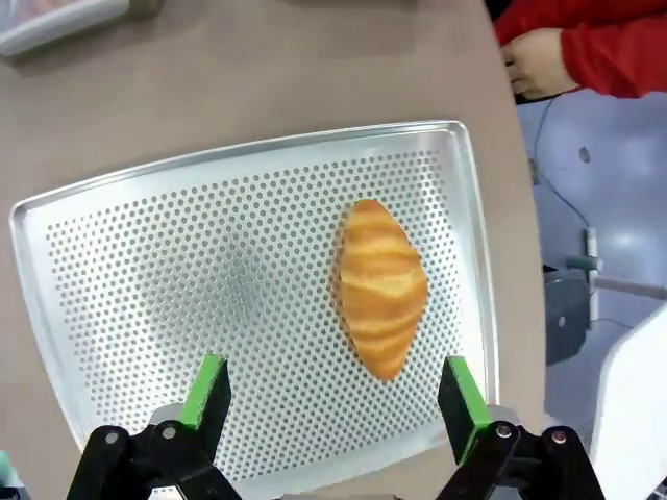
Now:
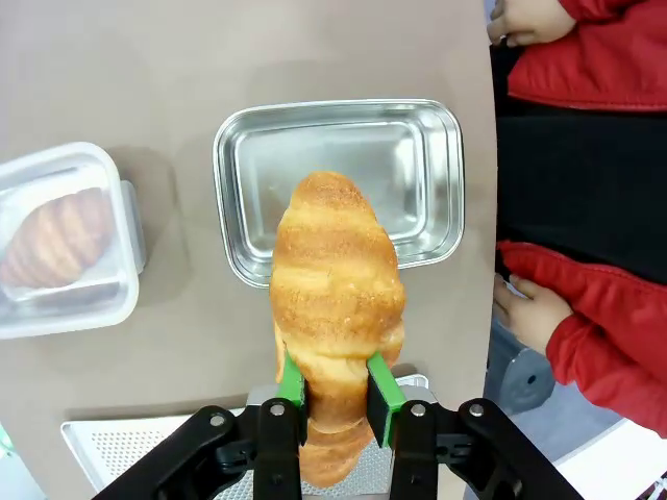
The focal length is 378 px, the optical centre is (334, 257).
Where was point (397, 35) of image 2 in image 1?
out of view
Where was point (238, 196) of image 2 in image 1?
out of view
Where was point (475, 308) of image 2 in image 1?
[493, 68]
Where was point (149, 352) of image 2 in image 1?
[146, 86]
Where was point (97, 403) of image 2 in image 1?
[66, 172]
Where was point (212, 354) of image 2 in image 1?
[219, 82]
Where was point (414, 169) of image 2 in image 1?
out of view
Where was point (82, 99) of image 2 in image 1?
out of view
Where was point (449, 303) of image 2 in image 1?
[465, 56]
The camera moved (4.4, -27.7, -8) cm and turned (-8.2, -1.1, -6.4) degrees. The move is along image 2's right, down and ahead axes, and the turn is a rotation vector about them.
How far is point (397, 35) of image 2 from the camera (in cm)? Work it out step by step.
Same point in image 1: out of view, so can't triangulate
Estimated depth ≈ 29.4 cm
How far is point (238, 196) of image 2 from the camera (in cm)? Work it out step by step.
Same point in image 1: out of view, so can't triangulate
Estimated depth ≈ 29.6 cm
